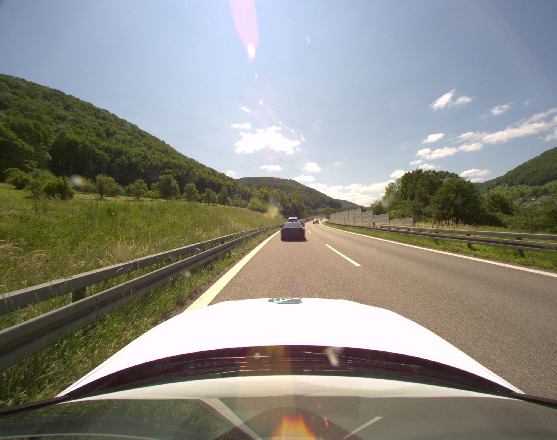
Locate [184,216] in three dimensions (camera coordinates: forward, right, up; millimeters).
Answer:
(16347, -7665, 208)

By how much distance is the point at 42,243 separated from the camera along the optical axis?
21.0 feet

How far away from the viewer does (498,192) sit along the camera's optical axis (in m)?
51.8

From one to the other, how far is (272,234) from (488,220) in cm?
4359

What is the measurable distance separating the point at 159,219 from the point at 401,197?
69465 mm

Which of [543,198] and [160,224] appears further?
[543,198]

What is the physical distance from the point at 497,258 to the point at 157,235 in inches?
511

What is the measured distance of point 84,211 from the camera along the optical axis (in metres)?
8.76

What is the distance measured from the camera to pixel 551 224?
30.1 metres

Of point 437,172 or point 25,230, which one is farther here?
point 437,172

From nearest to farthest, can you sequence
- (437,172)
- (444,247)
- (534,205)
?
(444,247) < (534,205) < (437,172)

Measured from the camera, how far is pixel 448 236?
32.7ft

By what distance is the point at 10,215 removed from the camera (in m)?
6.88

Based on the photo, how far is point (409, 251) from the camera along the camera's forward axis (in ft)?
31.7

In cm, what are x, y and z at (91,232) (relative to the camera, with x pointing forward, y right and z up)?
(811, -744, -54)

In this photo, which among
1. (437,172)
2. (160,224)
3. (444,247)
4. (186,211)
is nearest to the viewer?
(444,247)

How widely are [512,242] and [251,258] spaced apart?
30.8 feet

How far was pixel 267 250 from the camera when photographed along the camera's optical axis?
420 inches

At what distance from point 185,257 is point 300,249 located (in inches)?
247

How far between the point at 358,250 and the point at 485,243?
4764mm

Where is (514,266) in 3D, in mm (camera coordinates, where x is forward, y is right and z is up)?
(6280, 6998, -1423)

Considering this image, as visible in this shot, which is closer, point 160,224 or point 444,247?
point 444,247

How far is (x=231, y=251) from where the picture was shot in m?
8.41
